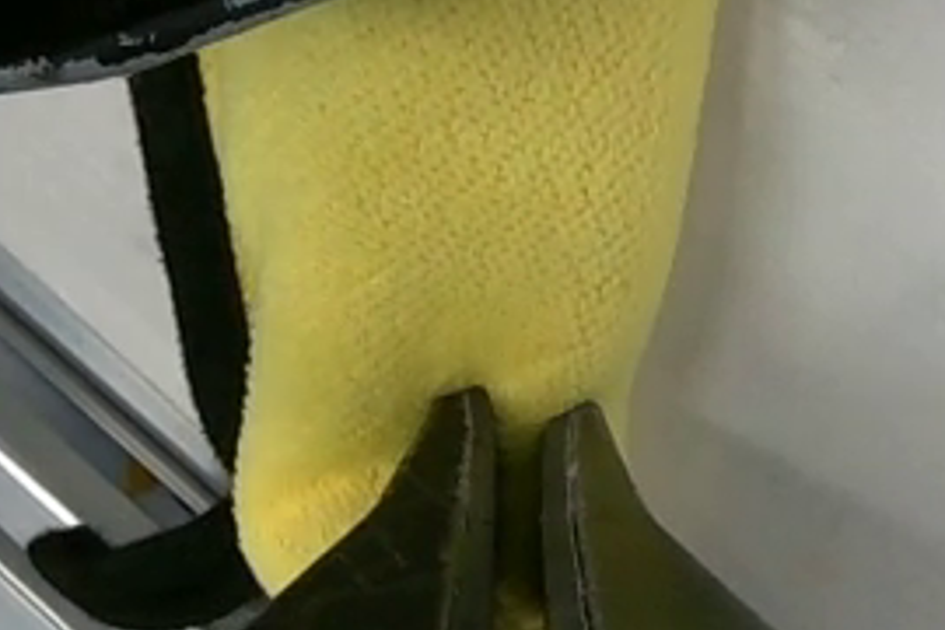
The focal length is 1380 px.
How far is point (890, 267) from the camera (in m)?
0.147
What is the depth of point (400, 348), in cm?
13.8
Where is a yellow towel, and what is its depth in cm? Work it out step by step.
Location: (456, 141)
Opposite edges: (234, 257), (678, 224)
Span in pixels = √((678 - 234)² + (257 - 224)²) = 445 px
Actual span ≈ 4.6 cm
Distance from the camera = focal length × actual span / span in pixels = 1380 × 4.6 / 445 = 14.3 cm
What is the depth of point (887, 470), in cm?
15.4
